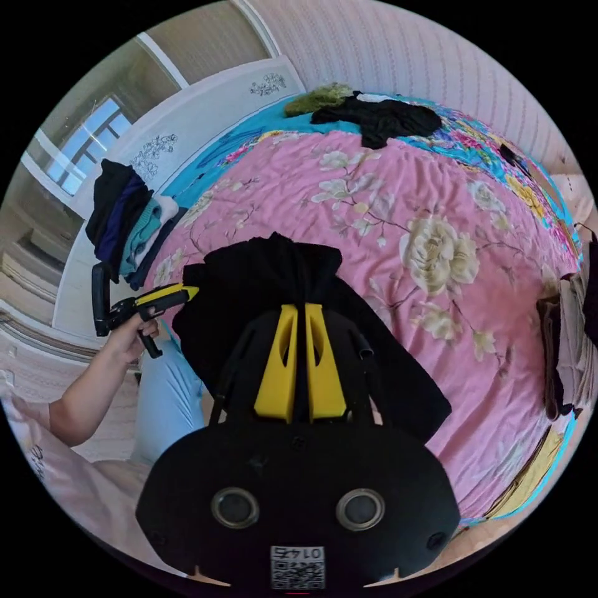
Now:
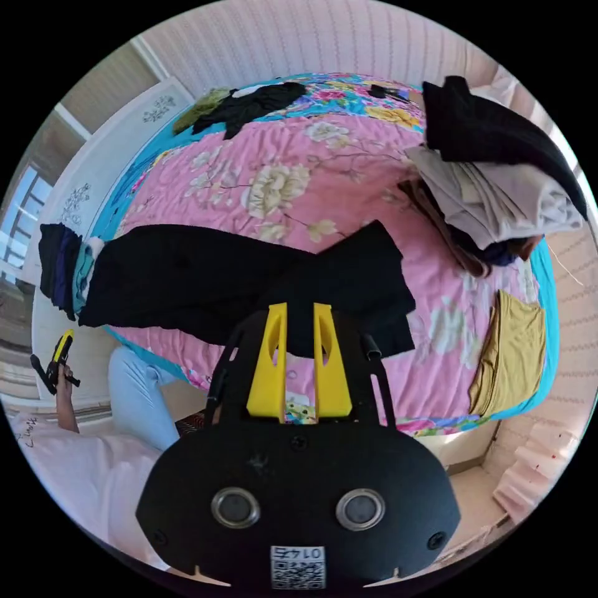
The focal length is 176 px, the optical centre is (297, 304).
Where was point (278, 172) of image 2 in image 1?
[446, 233]
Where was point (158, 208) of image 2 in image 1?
[267, 199]
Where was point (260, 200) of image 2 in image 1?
[423, 262]
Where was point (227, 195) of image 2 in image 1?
[379, 230]
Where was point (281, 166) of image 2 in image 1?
[448, 225]
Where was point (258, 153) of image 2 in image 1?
[419, 189]
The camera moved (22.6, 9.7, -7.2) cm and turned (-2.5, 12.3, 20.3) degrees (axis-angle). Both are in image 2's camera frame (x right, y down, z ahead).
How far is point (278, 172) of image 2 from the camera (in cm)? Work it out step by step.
In image 1: (446, 233)
Lens distortion: too large to triangulate
Estimated depth ≈ 38.7 cm
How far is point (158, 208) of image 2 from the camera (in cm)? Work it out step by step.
In image 1: (267, 199)
Lens distortion: too large to triangulate
Estimated depth ≈ 44.8 cm
